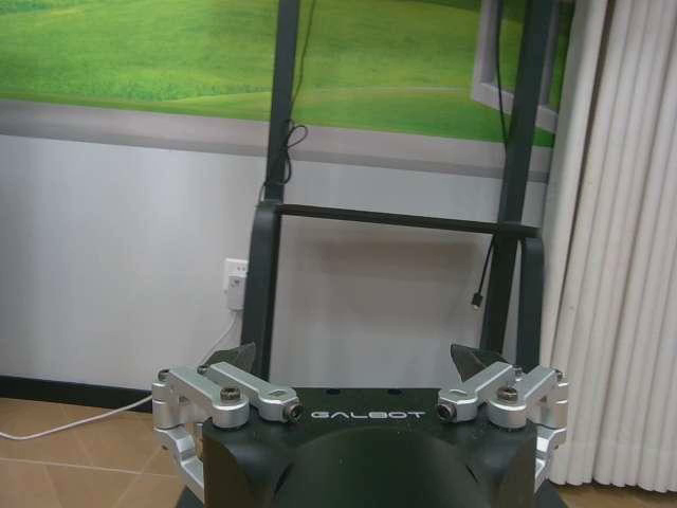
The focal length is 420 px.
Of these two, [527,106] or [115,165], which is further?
[115,165]

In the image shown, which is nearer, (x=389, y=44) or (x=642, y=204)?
(x=642, y=204)

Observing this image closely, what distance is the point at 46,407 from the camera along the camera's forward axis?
1068mm

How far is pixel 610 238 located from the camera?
33.96 inches

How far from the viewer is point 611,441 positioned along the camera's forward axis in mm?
920

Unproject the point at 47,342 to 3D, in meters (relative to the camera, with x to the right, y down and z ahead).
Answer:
(-0.753, 0.226, 1.088)

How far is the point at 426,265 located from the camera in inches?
40.74

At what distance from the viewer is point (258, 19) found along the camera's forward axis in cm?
96.9

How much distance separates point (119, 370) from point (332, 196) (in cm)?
72.7

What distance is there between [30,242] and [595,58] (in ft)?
4.545

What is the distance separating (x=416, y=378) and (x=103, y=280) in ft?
2.781

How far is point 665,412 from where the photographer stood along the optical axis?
0.902 metres

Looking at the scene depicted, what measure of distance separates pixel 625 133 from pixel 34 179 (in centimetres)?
136.5

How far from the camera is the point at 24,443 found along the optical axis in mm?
923

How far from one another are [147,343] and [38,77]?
706 millimetres

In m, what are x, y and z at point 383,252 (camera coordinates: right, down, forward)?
(0.129, -0.011, 1.033)

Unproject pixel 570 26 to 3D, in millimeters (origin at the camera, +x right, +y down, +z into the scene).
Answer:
(552, -532, 945)

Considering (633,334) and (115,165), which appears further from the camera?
(115,165)

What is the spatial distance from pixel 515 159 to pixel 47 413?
1282mm

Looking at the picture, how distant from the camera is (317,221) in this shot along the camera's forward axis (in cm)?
101.8

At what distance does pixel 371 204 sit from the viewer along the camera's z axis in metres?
1.019
